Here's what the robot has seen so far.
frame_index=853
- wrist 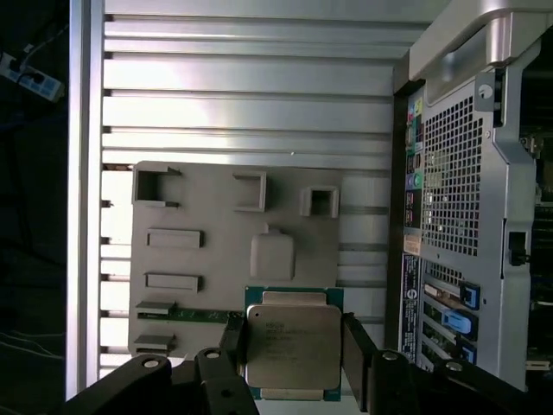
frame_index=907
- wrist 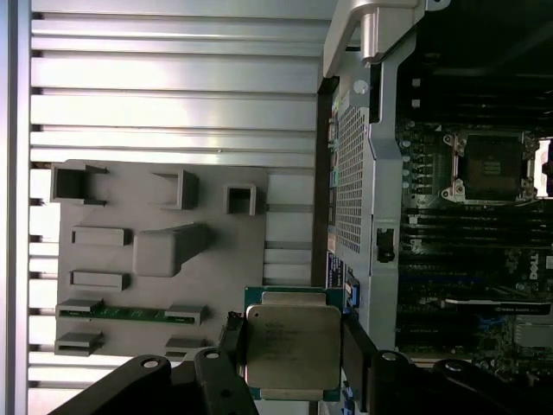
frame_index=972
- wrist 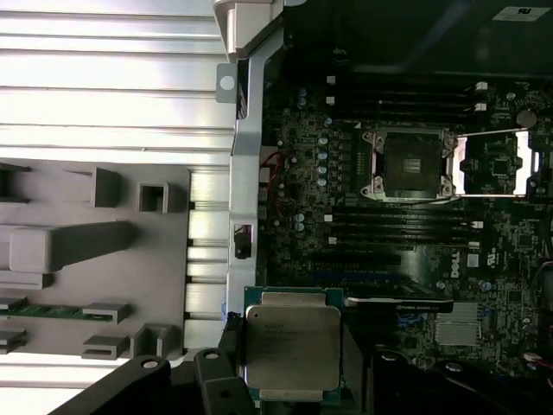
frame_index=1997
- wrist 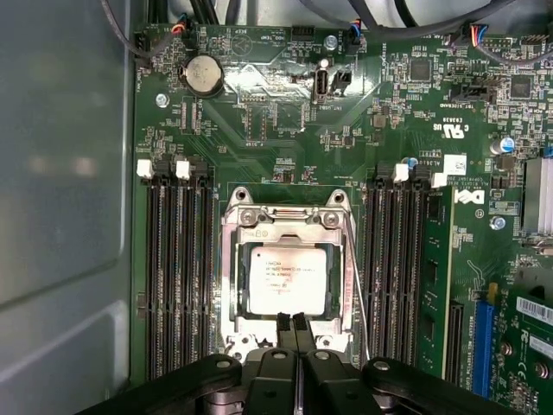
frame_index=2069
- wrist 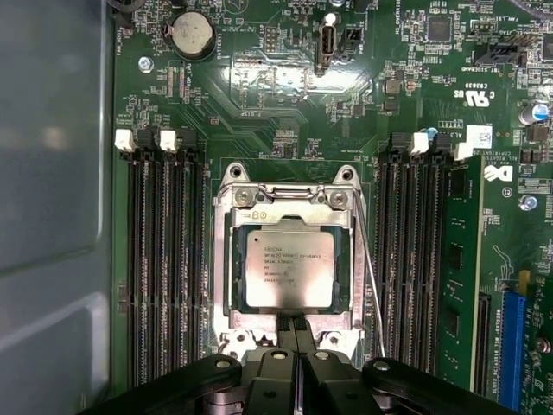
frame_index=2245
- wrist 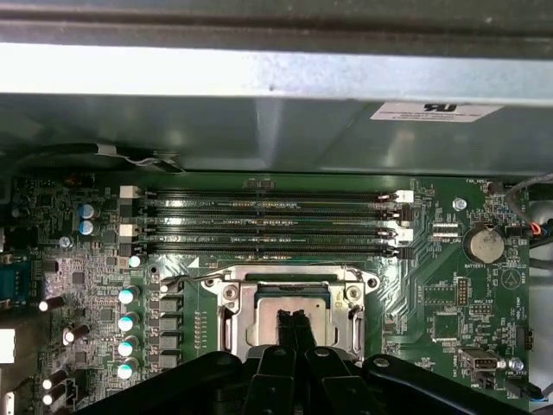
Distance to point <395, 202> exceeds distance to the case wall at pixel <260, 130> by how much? Estimated 2.7 in.
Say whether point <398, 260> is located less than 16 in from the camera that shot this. Yes
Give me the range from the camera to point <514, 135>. Maybe 4.5 in.
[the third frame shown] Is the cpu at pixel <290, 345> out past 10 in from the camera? No
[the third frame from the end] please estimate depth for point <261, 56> Maybe 7.7 in.
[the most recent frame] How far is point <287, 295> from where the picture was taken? The camera is 7.6 in from point <287, 295>.
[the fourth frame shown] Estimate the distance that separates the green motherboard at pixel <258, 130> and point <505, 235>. The distance is about 6.2 in.
